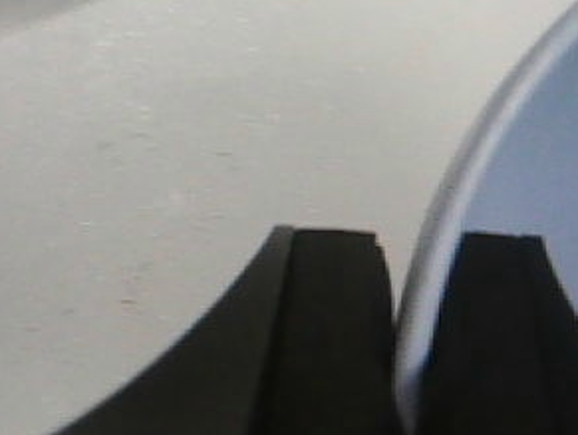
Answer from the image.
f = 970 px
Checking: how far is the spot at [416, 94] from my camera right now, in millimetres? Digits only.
325
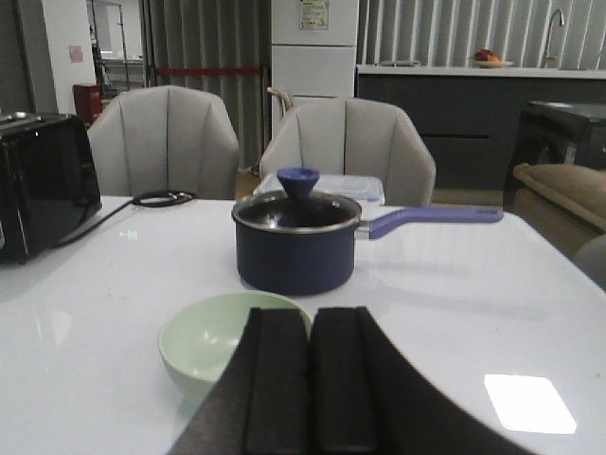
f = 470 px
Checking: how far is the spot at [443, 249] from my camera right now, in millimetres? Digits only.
734
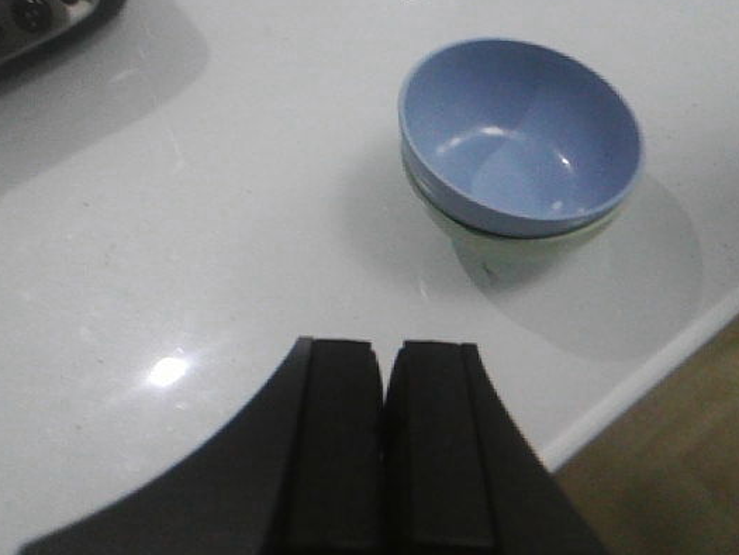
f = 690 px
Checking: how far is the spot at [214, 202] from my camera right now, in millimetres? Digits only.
461
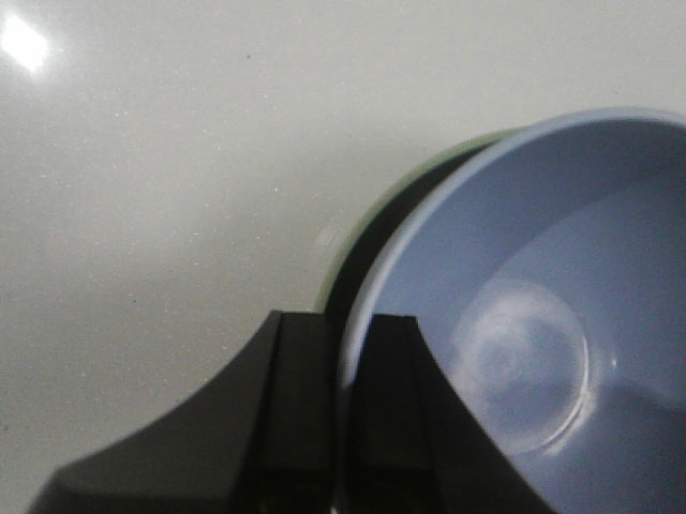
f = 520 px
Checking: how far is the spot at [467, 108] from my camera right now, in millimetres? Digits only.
201
